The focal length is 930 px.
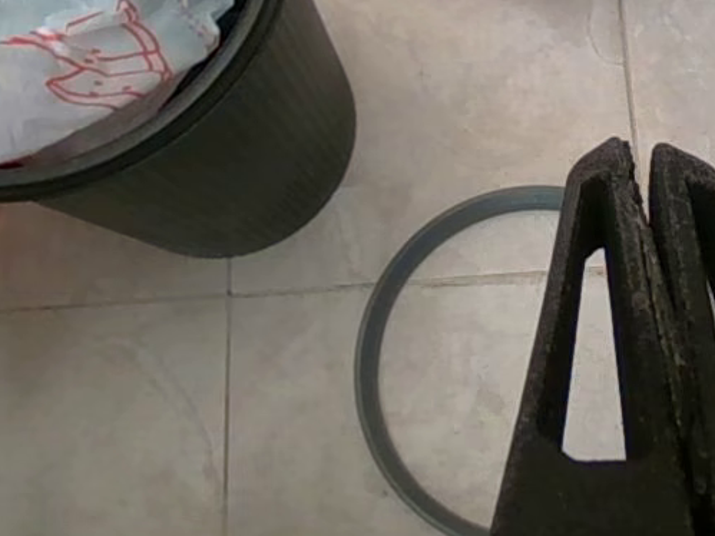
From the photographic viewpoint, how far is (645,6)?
0.668 metres

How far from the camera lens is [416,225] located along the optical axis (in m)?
0.682

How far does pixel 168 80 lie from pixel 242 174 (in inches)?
2.82

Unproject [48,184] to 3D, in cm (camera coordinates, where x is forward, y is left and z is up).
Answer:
(45.6, 13.5, 3.9)

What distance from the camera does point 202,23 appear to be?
584 mm

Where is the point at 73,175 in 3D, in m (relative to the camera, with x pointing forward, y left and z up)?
(0.454, 0.124, 0.043)

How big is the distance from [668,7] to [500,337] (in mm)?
281

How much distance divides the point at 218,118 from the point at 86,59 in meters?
0.113

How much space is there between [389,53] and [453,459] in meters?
0.306

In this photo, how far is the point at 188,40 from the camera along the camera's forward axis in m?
0.577

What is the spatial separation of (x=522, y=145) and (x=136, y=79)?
0.890 feet

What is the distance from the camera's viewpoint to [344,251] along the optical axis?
691 millimetres

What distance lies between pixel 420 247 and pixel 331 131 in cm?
10.9

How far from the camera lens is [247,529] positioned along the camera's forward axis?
2.187 ft

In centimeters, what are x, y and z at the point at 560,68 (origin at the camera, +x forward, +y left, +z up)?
(67.5, -15.3, 15.1)

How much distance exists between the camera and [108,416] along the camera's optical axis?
0.705m

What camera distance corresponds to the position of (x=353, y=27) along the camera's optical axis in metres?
0.722

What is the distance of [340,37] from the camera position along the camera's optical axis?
72.4 cm
